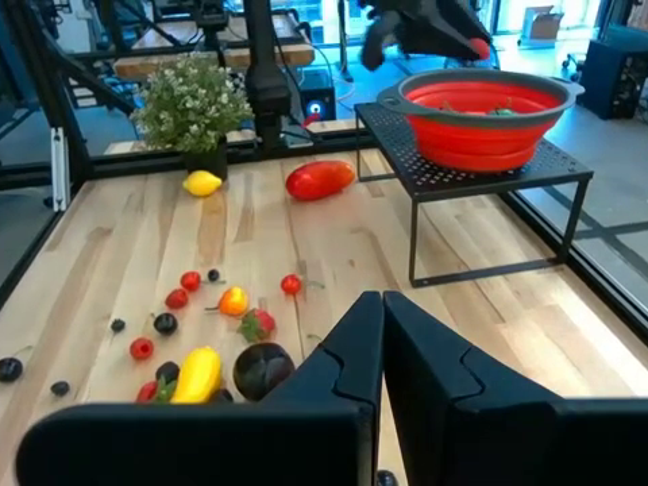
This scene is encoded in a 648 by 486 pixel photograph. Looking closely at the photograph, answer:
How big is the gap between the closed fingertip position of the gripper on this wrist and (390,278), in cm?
46.0

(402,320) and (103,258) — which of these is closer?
(402,320)

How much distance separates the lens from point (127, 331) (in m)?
0.516

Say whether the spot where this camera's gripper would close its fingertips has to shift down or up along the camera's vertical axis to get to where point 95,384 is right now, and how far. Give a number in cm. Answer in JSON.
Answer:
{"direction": "down", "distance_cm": 12.5}

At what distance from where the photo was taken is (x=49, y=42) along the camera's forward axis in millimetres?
729

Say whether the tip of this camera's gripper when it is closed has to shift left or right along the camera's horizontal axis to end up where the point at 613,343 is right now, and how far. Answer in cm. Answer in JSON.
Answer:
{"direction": "right", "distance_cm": 29.1}

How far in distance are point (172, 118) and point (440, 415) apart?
711 mm

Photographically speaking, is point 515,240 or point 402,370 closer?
point 402,370

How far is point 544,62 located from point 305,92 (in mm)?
2416

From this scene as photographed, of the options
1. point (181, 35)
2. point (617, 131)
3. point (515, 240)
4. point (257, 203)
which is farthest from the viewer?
point (617, 131)

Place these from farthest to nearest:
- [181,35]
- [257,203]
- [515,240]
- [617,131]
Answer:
1. [617,131]
2. [181,35]
3. [257,203]
4. [515,240]

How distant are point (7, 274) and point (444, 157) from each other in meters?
0.583

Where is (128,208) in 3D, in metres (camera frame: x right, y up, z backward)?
(-0.332, 0.059, -0.766)

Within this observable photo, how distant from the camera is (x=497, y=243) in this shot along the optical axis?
0.607m

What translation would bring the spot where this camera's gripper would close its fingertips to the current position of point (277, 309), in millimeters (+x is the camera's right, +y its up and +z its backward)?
(-71, -61, -420)

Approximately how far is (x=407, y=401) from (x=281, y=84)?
0.797 meters

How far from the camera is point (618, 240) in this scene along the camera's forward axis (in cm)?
189.0

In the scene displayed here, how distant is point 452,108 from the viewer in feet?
1.874

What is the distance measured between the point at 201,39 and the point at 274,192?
1365 mm

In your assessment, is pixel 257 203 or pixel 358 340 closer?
pixel 358 340

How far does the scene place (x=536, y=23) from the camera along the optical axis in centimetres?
417.0

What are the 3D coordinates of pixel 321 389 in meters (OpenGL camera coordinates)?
(0.000, -0.020, -0.061)

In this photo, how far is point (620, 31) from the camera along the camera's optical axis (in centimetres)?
290.4

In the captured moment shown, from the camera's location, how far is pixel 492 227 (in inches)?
25.33

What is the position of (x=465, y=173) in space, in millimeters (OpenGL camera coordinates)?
(161, 79, -491)

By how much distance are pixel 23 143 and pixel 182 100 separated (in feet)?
10.162

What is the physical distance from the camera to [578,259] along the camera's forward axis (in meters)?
0.541
